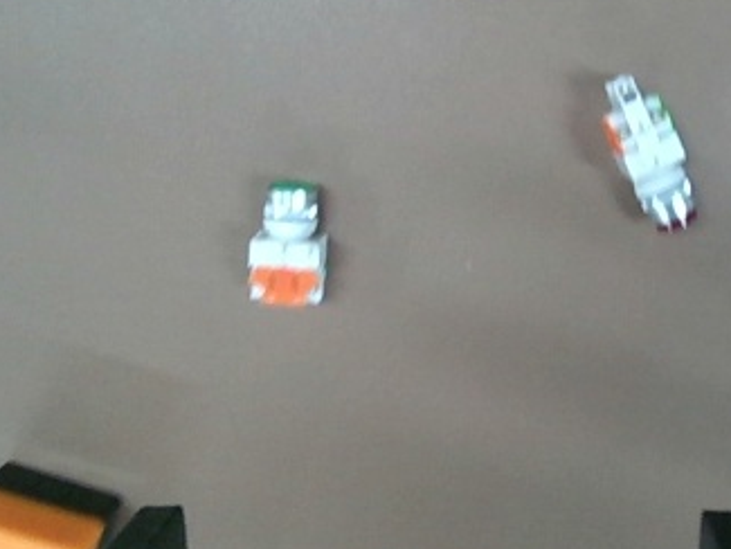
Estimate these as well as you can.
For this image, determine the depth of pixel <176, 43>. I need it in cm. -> Roughly 47.4 centimeters from the viewpoint.
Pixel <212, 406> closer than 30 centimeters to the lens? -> no
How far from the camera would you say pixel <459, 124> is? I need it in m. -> Estimated at 0.469 meters.
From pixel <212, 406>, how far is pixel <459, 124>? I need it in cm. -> Estimated: 21.4 centimeters.
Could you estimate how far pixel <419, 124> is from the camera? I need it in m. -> Pixel <419, 124> sits about 0.471 meters away.
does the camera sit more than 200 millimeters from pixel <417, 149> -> yes
